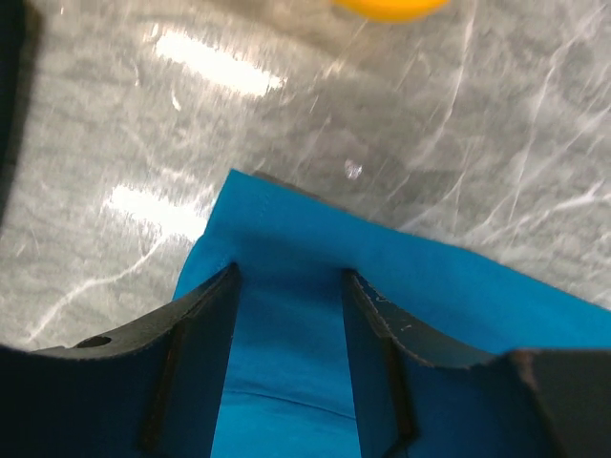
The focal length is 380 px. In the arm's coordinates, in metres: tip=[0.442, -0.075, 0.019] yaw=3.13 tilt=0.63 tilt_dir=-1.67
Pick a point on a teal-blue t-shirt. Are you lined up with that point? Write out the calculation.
Teal-blue t-shirt: at (286, 239)
Going straight down, the gripper lands at: (289, 273)
Error right in the image: about 0.000 m
Error up in the image: about 0.015 m
Image right, in the arm's axes = (cos(yaw), sin(yaw)) = (cos(3.13), sin(3.13)) = (-1.000, 0.012)
Image up, in the arm's axes = (-sin(yaw), cos(yaw)) = (-0.012, -1.000)
Move = error right * image right + error up * image up = 0.000 * (-1.000, 0.012) + 0.015 * (-0.012, -1.000) = (0.000, -0.015) m
New position = tip + move = (0.442, -0.075) + (0.000, -0.015) = (0.442, -0.090) m
Length of the move = sqrt(0.000^2 + (-0.015)^2) = 0.015 m
Lined up (within 0.02 m)? 0.015 < 0.02, so yes
